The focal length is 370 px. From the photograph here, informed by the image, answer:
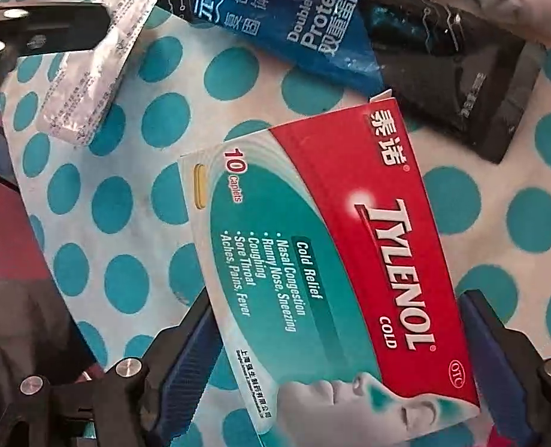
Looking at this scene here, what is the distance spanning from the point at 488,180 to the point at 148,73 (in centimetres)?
17.0

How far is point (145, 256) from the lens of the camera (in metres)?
0.160

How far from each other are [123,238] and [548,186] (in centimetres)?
18.7

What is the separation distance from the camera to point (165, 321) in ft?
0.504

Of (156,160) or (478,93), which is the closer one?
(478,93)

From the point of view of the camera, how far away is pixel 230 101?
15.9cm

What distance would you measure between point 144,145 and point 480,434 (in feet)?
0.639

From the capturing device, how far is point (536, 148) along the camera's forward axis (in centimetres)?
12.0

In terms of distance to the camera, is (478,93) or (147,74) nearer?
(478,93)

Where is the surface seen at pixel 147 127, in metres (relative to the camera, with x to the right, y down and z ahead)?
(-0.064, -0.045, 0.170)

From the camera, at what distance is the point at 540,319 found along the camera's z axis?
0.112 m

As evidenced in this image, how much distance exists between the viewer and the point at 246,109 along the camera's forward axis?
0.156 meters

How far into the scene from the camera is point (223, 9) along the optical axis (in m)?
0.154

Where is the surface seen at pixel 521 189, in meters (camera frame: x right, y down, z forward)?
(0.095, -0.012, 0.120)

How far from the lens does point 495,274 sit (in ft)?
0.391

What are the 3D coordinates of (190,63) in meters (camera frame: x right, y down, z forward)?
(-0.045, -0.078, 0.169)

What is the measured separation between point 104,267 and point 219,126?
0.287 ft

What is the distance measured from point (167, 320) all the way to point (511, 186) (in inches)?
6.01

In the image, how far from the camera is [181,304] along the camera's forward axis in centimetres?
15.2

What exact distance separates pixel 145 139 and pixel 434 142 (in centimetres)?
13.1
